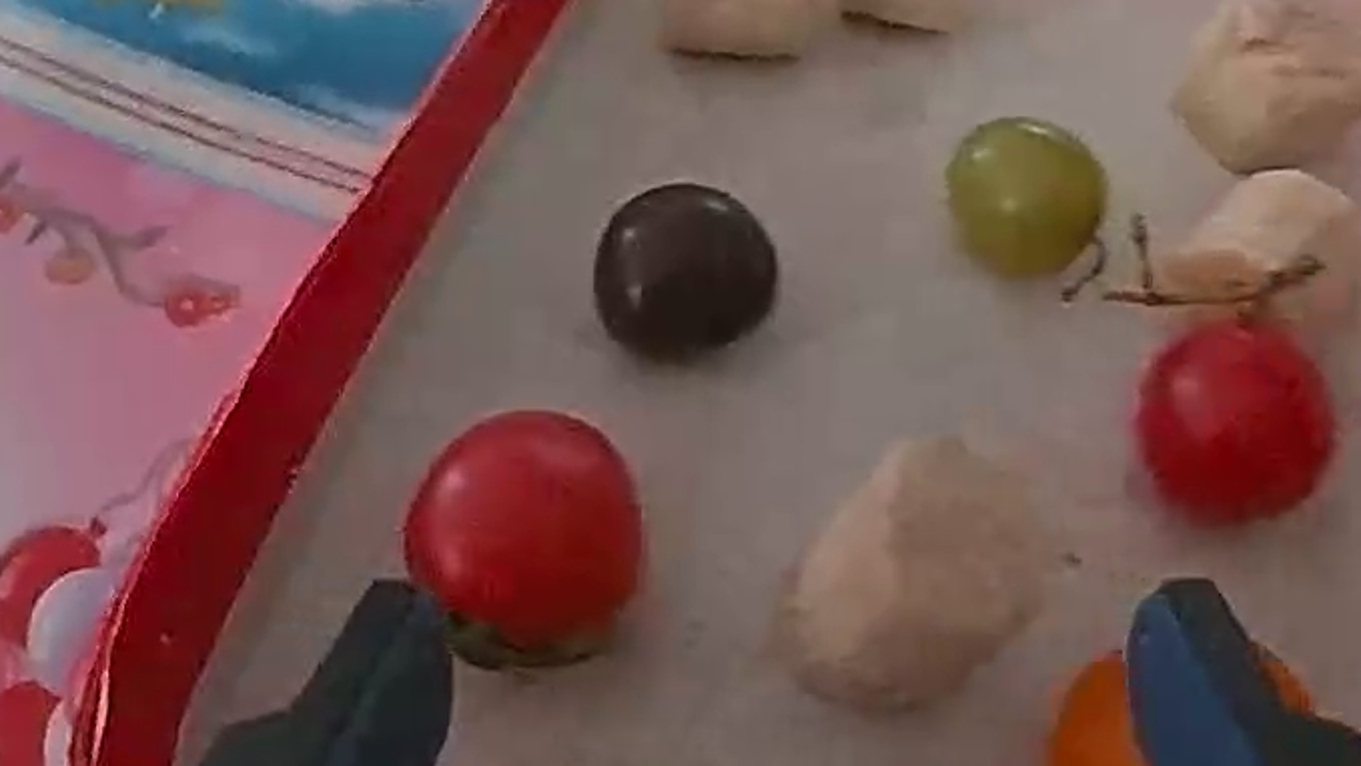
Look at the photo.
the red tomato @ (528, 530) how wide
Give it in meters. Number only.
0.030
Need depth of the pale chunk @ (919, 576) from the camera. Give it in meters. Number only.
0.138
